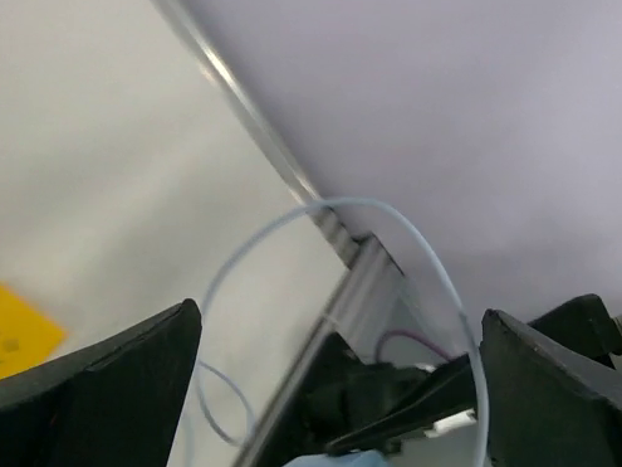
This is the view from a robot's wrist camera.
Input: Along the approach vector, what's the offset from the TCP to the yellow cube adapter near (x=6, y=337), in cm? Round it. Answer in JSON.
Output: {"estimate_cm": 7}
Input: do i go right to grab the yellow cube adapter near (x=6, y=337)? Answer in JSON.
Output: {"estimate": false}
